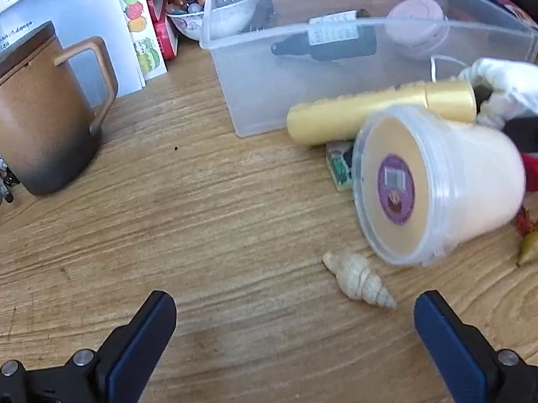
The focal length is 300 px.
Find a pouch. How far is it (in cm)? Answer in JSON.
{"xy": [521, 81], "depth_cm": 10.3}
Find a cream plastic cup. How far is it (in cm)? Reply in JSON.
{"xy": [437, 182], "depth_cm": 9.3}
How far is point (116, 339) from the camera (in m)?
0.073
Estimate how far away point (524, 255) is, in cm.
12.9
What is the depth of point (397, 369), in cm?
11.1
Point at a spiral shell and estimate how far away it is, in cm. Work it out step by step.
Position in the image: (358, 278)
Edges: (342, 292), (375, 269)
Size in pixels = √((375 − 342)² + (292 − 269)²) = 40 px
Physical size ≈ 1.8 cm
Depth = focal length × physical size ÷ size in pixels = 300 × 1.8 ÷ 40 = 13.5 cm
